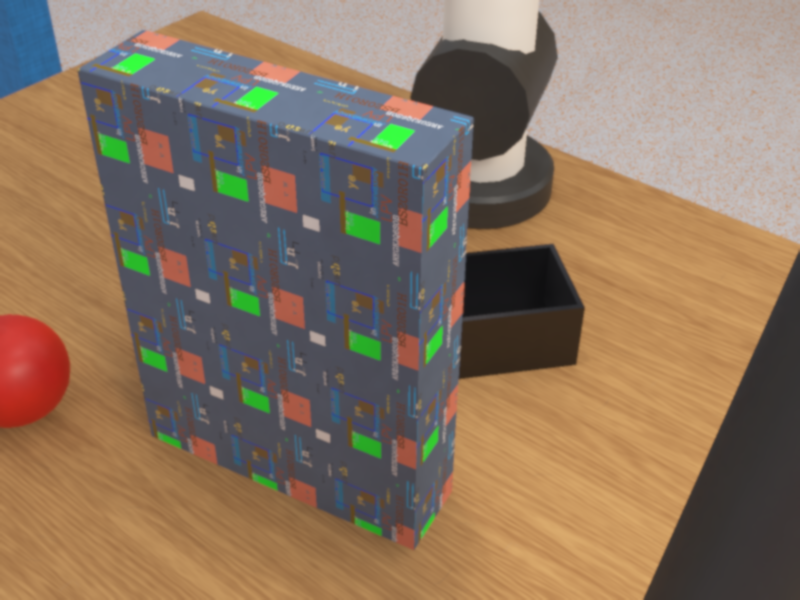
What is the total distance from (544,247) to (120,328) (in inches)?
13.64

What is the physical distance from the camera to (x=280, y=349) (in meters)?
0.637

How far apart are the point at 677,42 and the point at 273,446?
8.119ft

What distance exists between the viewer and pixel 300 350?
2.061 feet

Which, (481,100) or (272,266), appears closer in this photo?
(272,266)

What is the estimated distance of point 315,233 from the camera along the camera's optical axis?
566 millimetres

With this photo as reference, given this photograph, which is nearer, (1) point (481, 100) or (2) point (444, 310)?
(2) point (444, 310)

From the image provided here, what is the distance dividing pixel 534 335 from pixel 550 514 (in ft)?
0.476

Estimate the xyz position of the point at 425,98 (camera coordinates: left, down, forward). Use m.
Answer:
(-0.022, -0.172, 0.909)

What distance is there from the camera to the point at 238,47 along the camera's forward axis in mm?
1247

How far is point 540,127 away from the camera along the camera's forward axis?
2532mm

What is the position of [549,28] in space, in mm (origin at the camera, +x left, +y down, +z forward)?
(-134, -243, 952)

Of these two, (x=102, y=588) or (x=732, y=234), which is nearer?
(x=102, y=588)

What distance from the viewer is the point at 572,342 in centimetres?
81.1

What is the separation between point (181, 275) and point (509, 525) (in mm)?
270

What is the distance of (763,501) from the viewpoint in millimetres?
314

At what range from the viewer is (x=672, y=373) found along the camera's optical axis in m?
0.821
